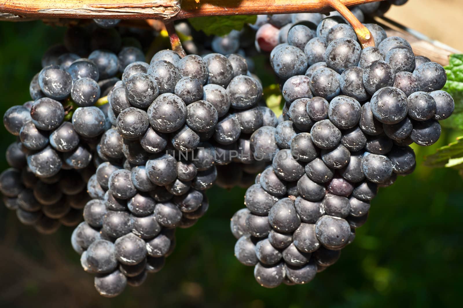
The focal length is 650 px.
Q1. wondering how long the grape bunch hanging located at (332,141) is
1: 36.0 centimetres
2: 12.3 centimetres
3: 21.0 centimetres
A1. 2

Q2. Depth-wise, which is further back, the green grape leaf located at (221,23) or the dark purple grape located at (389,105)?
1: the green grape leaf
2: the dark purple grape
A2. 1

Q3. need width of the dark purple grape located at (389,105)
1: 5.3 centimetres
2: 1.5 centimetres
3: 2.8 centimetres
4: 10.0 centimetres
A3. 2

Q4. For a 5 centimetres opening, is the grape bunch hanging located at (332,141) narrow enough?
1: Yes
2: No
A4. 2

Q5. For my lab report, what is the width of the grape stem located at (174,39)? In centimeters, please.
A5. 0.4 centimetres.

